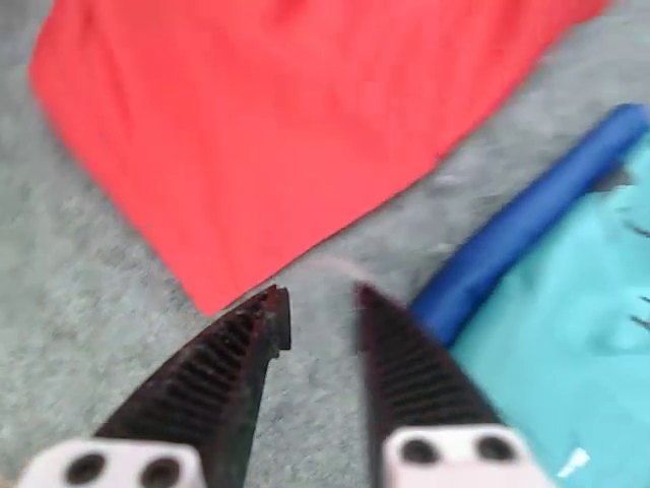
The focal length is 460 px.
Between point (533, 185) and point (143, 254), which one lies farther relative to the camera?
point (533, 185)

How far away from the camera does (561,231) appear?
190 mm

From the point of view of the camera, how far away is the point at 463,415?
8.4 cm

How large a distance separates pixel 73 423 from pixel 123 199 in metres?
0.093

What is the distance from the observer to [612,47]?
8.13 inches

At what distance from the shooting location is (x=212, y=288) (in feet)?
0.604

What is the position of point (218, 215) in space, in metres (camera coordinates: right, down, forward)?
(-0.039, -0.009, 0.177)

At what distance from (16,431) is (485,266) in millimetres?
199

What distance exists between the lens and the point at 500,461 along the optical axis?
0.073 meters

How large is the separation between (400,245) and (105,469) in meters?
0.152

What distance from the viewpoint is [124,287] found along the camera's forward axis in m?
0.176

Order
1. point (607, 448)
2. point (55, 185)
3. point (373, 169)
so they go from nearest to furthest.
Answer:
point (55, 185), point (373, 169), point (607, 448)

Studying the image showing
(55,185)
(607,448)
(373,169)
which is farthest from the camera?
(607,448)

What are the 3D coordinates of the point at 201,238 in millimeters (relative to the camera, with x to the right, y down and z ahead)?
(-46, 0, 178)

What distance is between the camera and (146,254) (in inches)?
6.89

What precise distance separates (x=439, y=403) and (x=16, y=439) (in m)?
0.174

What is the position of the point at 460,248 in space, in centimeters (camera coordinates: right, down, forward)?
(6.3, 0.4, 20.8)

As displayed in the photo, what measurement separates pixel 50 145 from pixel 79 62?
30mm

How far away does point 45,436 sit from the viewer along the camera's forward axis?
18.1cm

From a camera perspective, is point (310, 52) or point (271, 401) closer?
point (310, 52)

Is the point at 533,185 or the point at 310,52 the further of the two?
the point at 533,185

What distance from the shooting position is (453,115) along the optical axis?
19.2 centimetres
